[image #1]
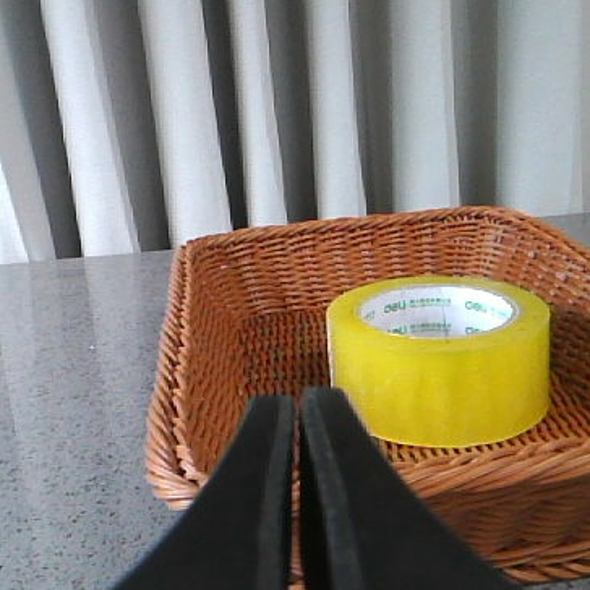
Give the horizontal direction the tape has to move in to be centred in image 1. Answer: left
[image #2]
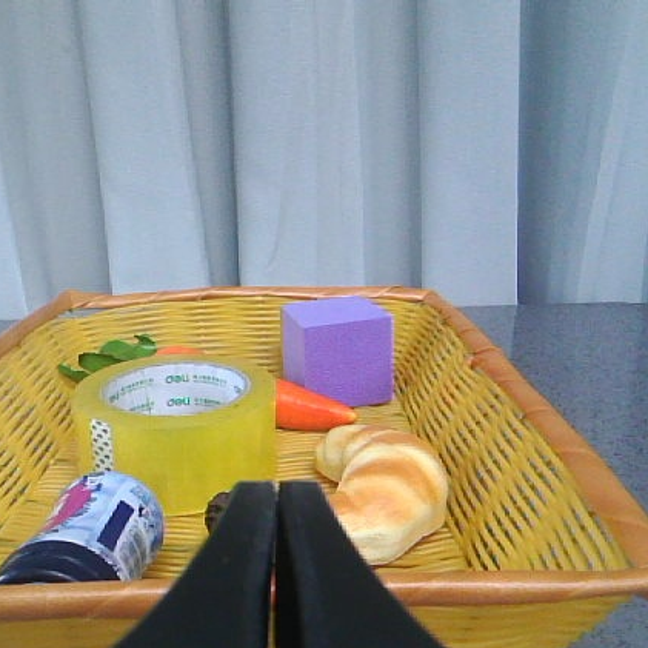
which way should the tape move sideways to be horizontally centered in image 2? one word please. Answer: right
